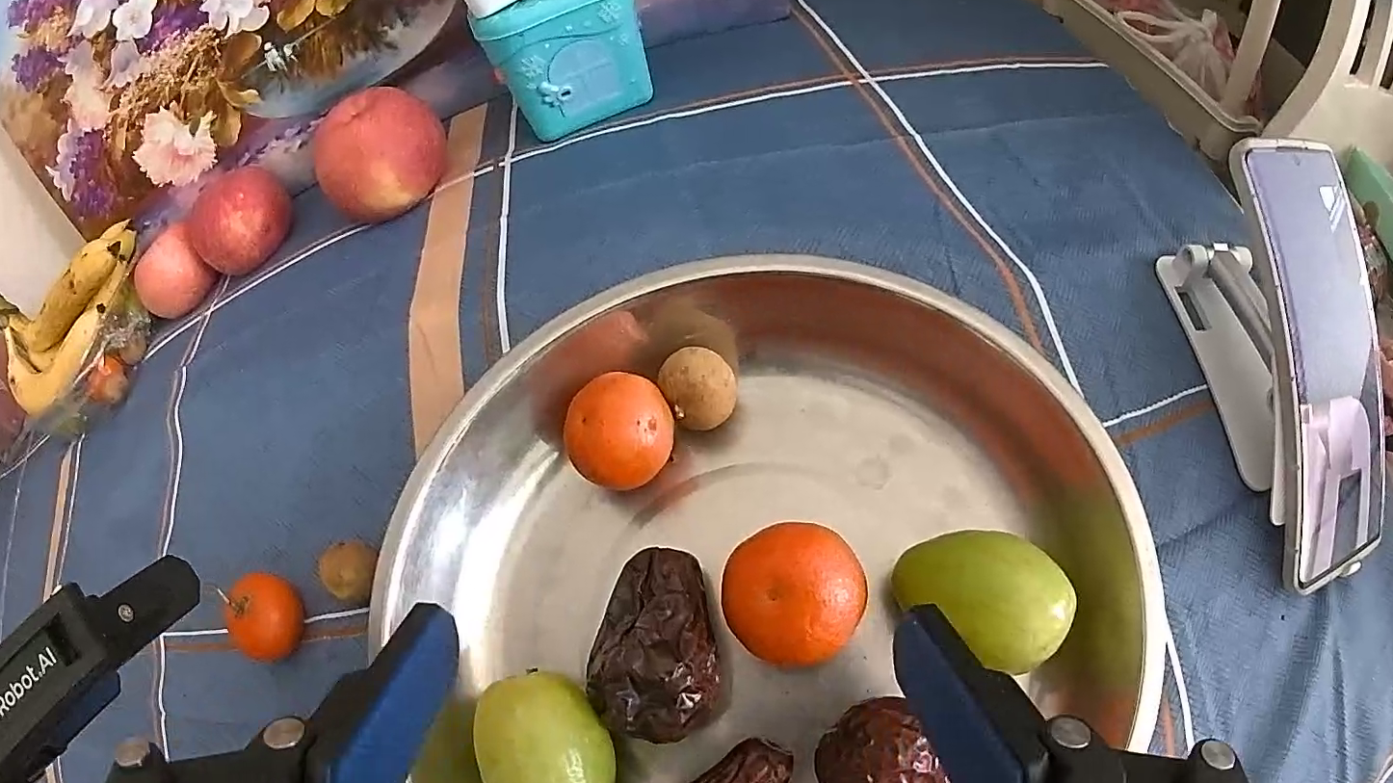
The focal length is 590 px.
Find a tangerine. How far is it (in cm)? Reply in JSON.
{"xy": [795, 585], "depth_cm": 14.2}
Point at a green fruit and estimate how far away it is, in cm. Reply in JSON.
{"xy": [998, 588], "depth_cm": 13.0}
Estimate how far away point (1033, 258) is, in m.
0.197
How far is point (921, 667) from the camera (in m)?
0.094
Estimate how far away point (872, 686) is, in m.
0.157
